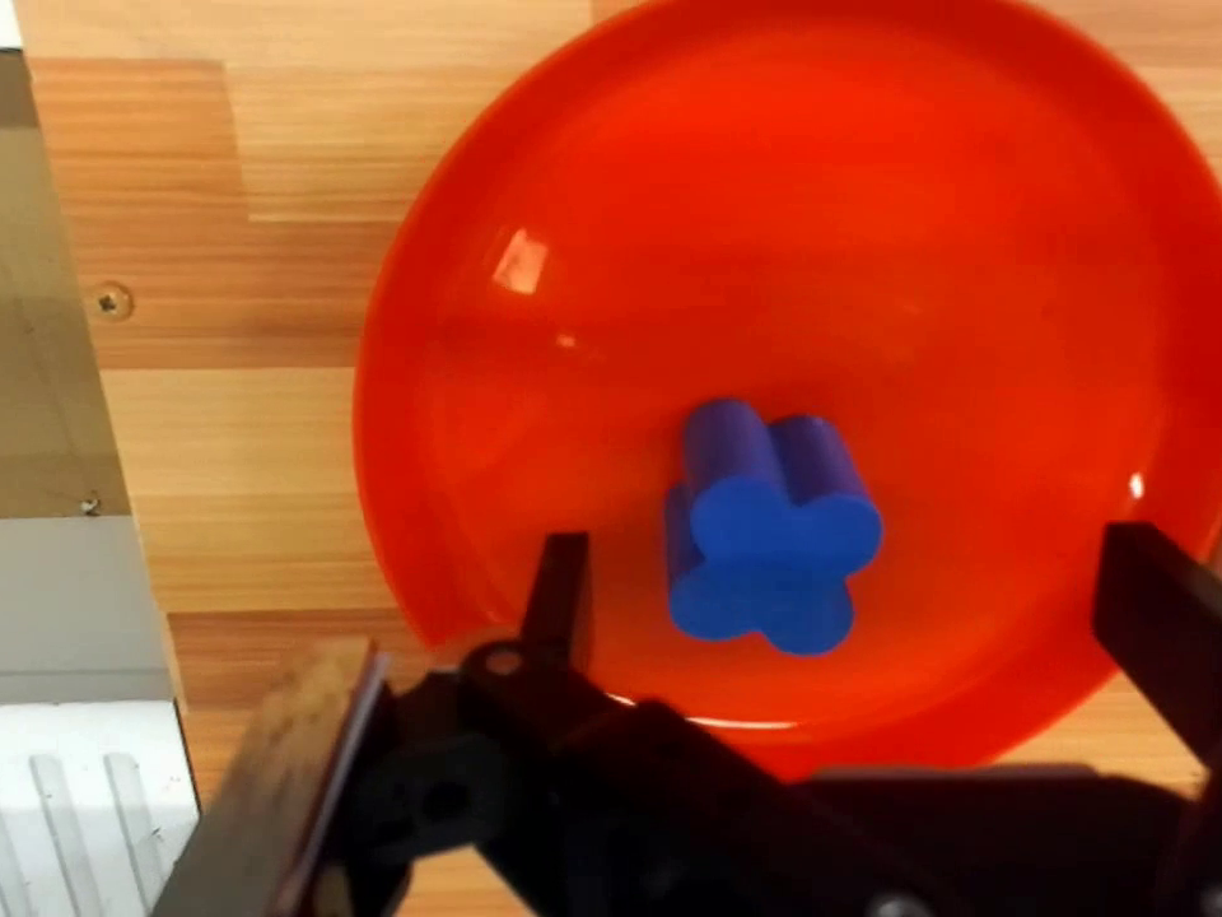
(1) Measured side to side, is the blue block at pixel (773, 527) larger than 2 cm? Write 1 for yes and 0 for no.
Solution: 1
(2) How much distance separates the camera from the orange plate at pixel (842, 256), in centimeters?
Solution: It's about 21.0 cm away.
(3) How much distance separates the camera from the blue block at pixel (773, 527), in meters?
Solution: 0.195 m, roughly.
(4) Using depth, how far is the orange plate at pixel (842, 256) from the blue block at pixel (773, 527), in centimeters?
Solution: ~6.4 cm
